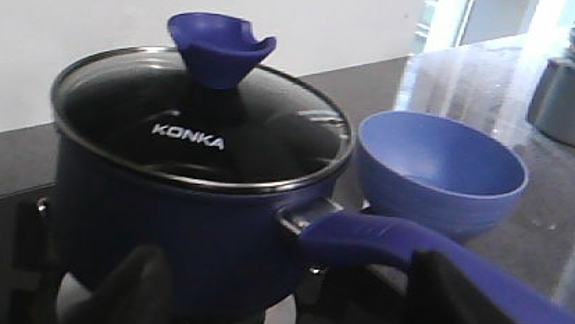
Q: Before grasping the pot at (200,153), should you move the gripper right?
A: No.
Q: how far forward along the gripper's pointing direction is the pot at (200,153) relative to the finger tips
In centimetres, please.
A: 20 cm.
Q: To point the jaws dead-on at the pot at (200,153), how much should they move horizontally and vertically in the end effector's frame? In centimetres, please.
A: Left: 4 cm / down: 7 cm.
